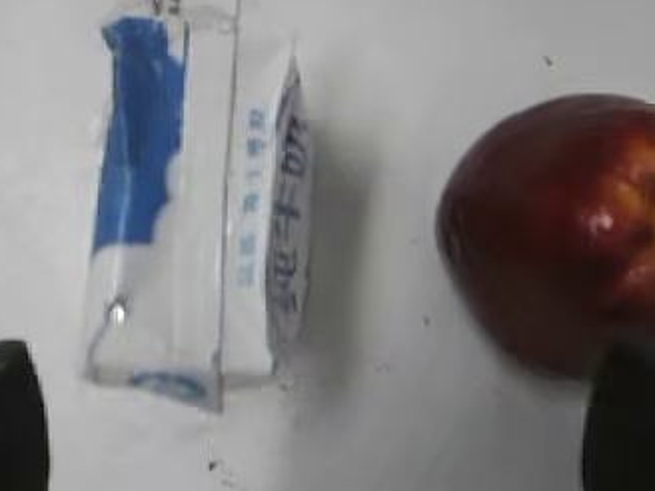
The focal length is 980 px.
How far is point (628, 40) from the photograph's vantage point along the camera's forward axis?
242 millimetres

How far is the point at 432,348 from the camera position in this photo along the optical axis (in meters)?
0.242

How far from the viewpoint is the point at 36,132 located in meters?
0.245

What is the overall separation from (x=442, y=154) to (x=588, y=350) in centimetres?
7.1

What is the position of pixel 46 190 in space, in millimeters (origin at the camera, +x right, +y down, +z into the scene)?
(-70, -14, 245)

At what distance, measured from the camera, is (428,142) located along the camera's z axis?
243 millimetres

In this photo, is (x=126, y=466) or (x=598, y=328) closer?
(x=598, y=328)

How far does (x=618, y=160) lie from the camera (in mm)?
177

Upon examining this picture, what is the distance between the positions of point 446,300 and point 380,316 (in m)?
0.017

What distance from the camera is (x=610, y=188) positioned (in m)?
0.176

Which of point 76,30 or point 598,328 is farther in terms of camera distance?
point 76,30

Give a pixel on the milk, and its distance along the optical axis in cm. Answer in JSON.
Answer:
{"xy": [198, 226], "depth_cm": 15.2}

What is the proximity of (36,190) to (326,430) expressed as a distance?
0.306 feet

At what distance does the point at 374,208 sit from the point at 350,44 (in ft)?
0.137

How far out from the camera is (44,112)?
0.802 feet

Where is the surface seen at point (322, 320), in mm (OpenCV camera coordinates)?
(-1, 19, 243)

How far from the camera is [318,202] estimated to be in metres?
0.243
